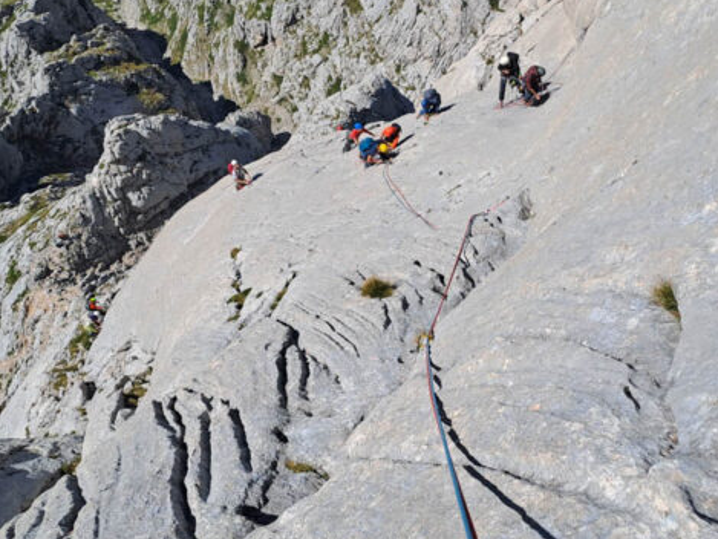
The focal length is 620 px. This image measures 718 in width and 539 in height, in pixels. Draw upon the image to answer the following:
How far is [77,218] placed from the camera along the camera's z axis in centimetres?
5470

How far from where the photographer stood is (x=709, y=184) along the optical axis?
39.1 ft

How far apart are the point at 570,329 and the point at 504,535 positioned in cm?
461

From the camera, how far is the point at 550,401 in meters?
11.0

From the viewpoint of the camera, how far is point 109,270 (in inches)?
2145

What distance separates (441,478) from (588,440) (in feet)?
9.55

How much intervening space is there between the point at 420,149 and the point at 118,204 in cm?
3196

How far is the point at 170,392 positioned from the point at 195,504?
5405mm

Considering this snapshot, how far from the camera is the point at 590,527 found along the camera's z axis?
8.57 meters

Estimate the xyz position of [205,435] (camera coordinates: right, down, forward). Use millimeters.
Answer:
(-4145, 4676, 17911)

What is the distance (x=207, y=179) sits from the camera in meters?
56.9

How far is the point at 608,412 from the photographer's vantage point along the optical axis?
994 centimetres

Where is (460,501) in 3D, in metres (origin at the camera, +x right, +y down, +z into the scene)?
(1.72, 3.86, 10.00)

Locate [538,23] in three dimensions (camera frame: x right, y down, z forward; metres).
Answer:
(12.51, -16.88, 41.84)

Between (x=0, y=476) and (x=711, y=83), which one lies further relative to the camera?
(x=0, y=476)

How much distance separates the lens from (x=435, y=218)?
23933 millimetres

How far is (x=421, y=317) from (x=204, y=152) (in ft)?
140

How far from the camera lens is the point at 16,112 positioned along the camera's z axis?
8326 cm

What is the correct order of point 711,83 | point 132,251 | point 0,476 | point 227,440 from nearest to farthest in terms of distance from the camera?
point 711,83
point 227,440
point 0,476
point 132,251

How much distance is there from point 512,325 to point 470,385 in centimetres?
174

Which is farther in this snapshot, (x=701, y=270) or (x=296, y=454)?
(x=296, y=454)

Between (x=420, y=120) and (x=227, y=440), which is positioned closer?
(x=227, y=440)

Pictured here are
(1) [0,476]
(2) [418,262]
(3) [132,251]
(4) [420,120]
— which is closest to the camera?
(2) [418,262]
